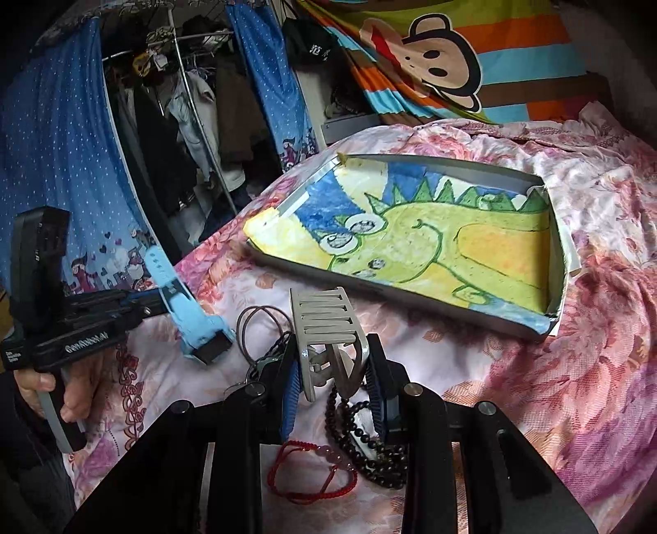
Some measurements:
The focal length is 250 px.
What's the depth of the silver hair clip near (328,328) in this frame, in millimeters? Its depth is about 117 mm.
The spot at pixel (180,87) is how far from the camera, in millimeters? It's about 730 mm away.
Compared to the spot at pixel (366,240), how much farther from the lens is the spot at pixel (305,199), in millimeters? I'd say 81 mm.
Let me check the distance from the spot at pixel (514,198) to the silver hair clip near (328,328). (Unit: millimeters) They're about 310 mm apart.
